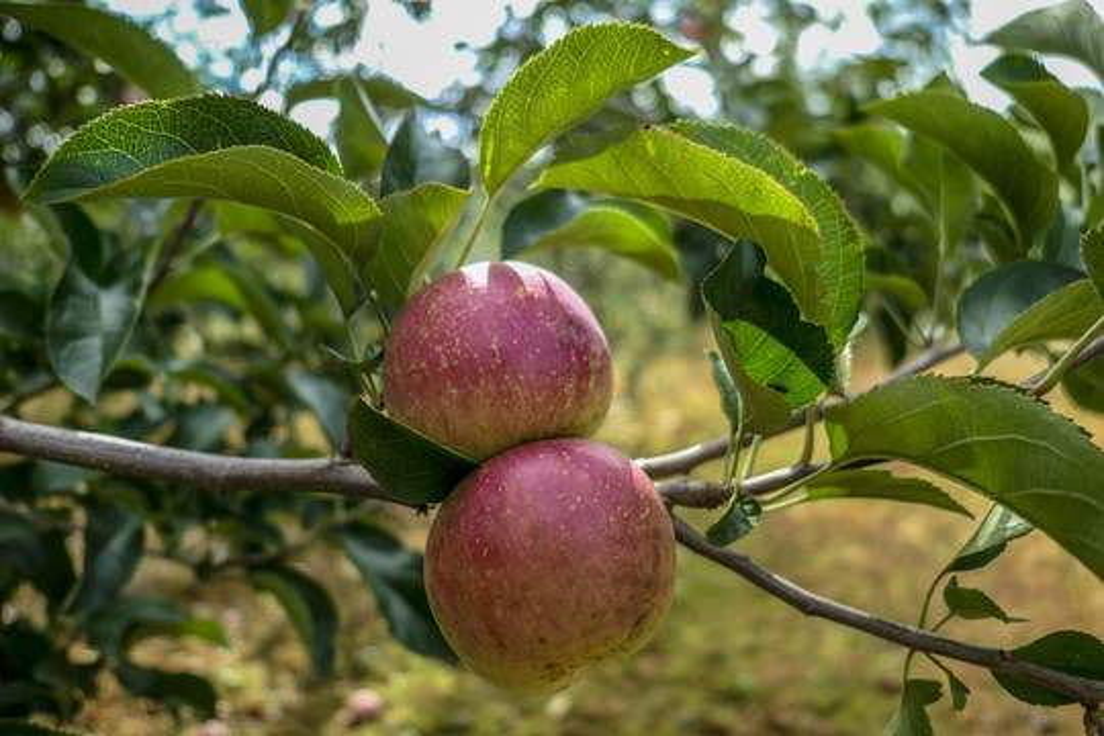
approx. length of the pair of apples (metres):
0.12
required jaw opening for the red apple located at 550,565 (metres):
0.07
